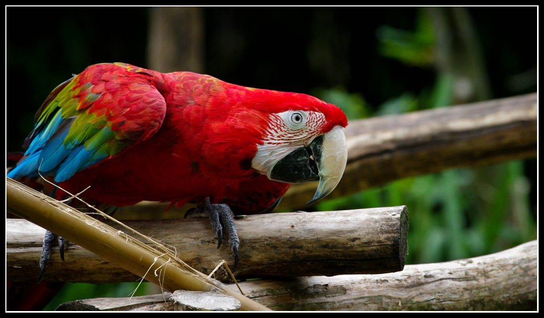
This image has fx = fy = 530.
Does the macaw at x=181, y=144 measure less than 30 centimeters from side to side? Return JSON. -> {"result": true}
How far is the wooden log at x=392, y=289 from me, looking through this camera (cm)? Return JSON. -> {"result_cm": 68.4}
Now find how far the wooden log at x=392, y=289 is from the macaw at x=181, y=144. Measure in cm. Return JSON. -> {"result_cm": 32.9}
